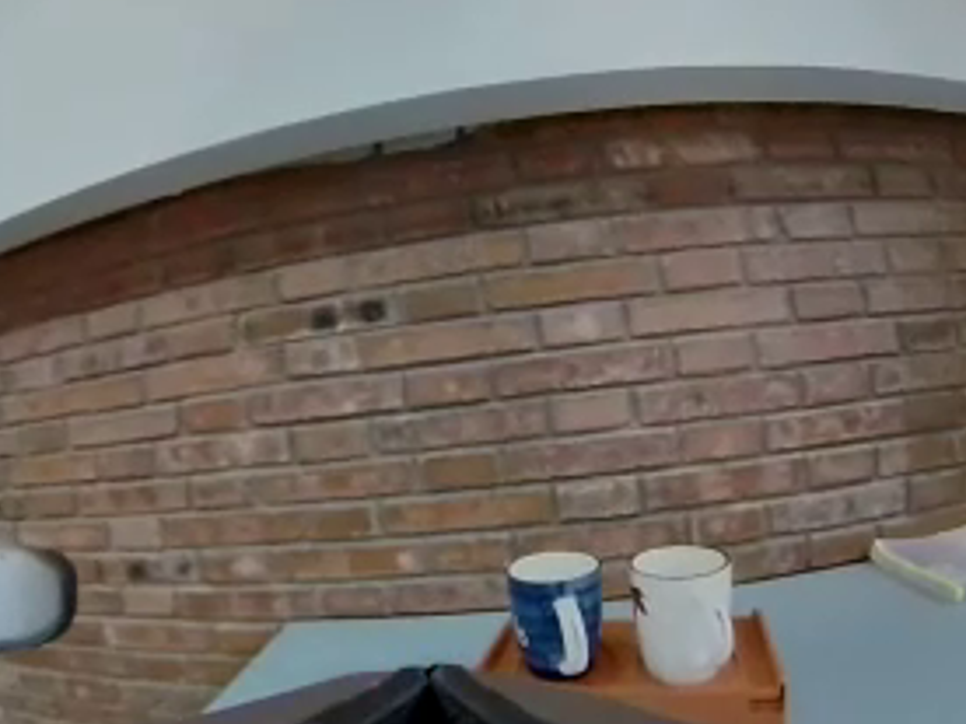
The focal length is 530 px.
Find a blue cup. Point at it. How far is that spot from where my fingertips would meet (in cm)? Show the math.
Where the fingertips would meet: at (386, 662), depth ~ 10.7 cm
Blue cup: at (554, 613), depth ~ 37.6 cm
Forward = object depth - fingertip depth = 37.6 - 10.7 = 26.9 cm
Right of the fingertips ~ 10.9 cm
Down from the fingertips ~ 9.7 cm
Total distance = sqrt(forward**2 + right**2 + down**2) = sqrt(26.9**2 + 10.9**2 + 9.7**2) = 30.6 cm
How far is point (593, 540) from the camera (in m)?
0.68
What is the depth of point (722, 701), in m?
0.32
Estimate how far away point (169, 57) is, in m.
0.60
